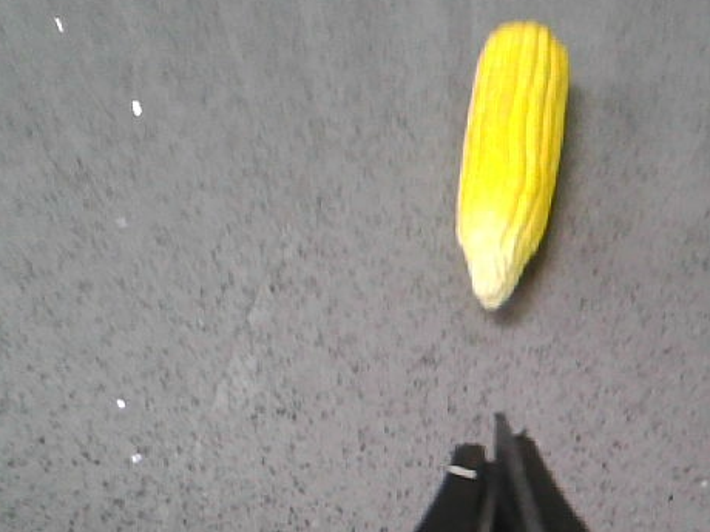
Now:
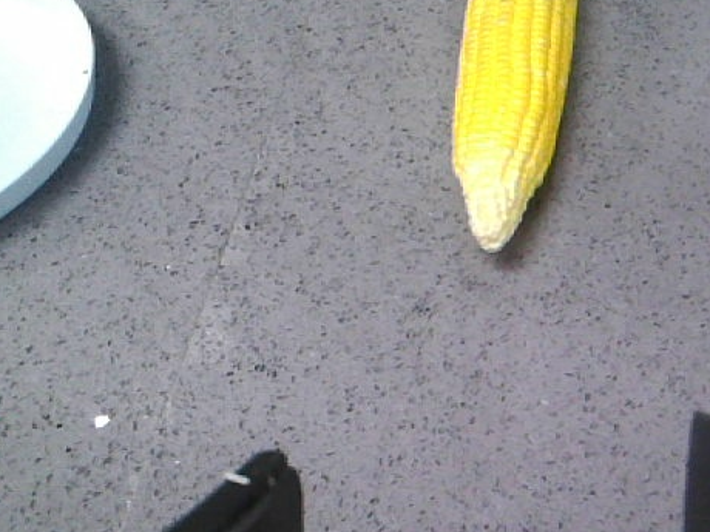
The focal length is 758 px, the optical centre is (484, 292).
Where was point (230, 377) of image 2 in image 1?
[254, 419]
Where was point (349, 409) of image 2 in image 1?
[361, 448]
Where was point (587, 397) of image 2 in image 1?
[578, 438]
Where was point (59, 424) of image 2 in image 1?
[97, 461]
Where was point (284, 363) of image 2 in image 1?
[303, 407]
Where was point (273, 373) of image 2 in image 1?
[293, 416]
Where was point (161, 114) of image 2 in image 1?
[196, 193]
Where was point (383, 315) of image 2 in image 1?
[393, 365]
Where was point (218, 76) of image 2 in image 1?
[247, 160]
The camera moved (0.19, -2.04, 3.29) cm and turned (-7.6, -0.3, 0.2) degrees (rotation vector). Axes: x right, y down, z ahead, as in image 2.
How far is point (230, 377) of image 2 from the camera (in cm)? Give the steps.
Match in image 1: (254, 419)
Lens distortion: small
Without the rotation = (254, 419) rotated by (7.6, 0.3, -0.2) degrees = (262, 318)
Shift in y = 318 - 377 = -59 px
Pixels from centre = 318 - 292 = 26 px
Depth = (focal length · move down - pixels from centre · move ahead) / shift = (758 · (-2.04) - 26 · 3.29) / (-59) = (-1546.32 - 85.54) / (-59) = -1631.86 / (-59) = 27.7 cm
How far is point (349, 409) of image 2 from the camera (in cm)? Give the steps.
Match in image 1: (361, 448)
Lens distortion: small
Without the rotation = (361, 448) rotated by (7.6, 0.3, -0.2) degrees = (368, 346)
Shift in y = 346 - 409 = -63 px
Pixels from centre = 346 - 292 = 54 px
Depth = (focal length · move down - pixels from centre · move ahead) / shift = (758 · (-2.04) - 54 · 3.29) / (-63) = (-1546.32 - 177.66) / (-63) = -1723.98 / (-63) = 27.4 cm
